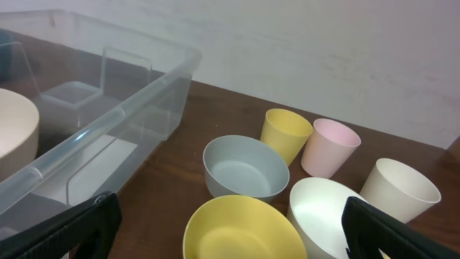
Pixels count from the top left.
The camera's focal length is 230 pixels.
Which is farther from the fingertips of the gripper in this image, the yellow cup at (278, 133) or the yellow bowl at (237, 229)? the yellow cup
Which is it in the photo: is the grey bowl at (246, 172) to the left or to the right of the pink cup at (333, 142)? left
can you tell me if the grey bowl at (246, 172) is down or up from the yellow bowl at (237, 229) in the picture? up
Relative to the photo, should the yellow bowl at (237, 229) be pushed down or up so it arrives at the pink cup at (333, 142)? up
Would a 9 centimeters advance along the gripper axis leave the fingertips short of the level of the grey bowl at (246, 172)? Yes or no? yes
